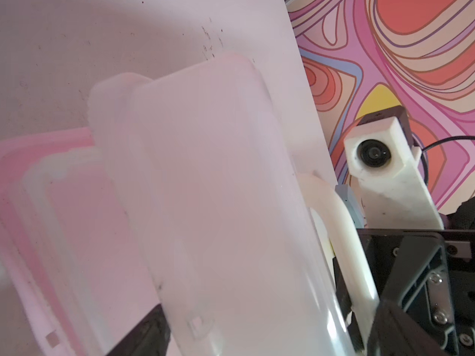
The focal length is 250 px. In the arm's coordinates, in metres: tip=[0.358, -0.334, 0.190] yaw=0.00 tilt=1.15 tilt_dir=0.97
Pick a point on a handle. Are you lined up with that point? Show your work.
Handle: pixel (341, 235)
Spot straight below the gripper: (270, 320)
Offset right in the image ≈ 0.034 m
Offset up in the image ≈ 0.032 m
Image right, in the arm's axes = (cos(yaw), sin(yaw)) = (cos(0.00), sin(0.00)) = (1.000, 0.000)
Image up, in the arm's axes = (-sin(yaw), cos(yaw)) = (0.000, 1.000)
Move = offset right × image right + offset up × image up = 0.034 × (1.000, 0.000) + 0.032 × (0.000, 1.000) = (0.034, 0.032) m
Goal = tip + move = (0.358, -0.334) + (0.034, 0.032) = (0.392, -0.302) m
Length of the move = √(0.034² + 0.032²) = 0.047 m
Lined up (within 0.02 m)? 0.047 ≥ 0.02, so no
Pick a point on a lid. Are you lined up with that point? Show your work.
Lid: pixel (221, 208)
Spot straight below the gripper: (270, 320)
Offset right in the image ≈ -0.026 m
Offset up in the image ≈ 0.035 m
Image right, in the arm's axes = (cos(yaw), sin(yaw)) = (cos(0.00), sin(0.00)) = (1.000, 0.000)
Image up, in the arm's axes = (-sin(yaw), cos(yaw)) = (0.000, 1.000)
Move = offset right × image right + offset up × image up = -0.026 × (1.000, 0.000) + 0.035 × (0.000, 1.000) = (-0.026, 0.035) m
Goal = tip + move = (0.358, -0.334) + (-0.026, 0.035) = (0.332, -0.299) m
Length of the move = √((-0.026)² + 0.035²) = 0.044 m
Lined up (within 0.02 m)? 0.044 ≥ 0.02, so no
